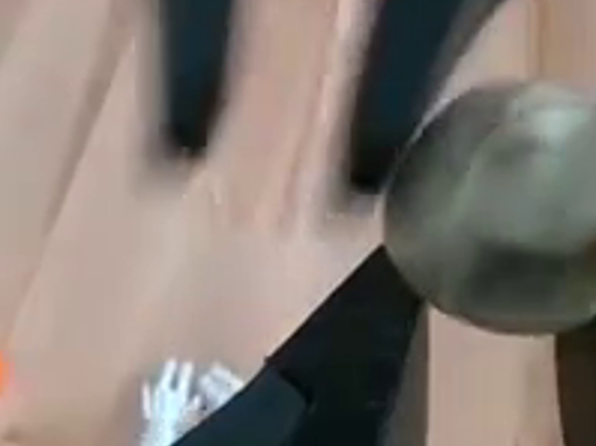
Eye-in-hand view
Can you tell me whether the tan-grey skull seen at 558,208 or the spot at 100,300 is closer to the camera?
tan-grey skull seen at 558,208
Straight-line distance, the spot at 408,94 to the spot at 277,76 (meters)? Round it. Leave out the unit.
0.36
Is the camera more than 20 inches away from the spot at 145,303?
no
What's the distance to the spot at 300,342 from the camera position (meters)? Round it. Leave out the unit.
0.08
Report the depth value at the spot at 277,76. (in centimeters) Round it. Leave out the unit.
43
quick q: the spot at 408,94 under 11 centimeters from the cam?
yes
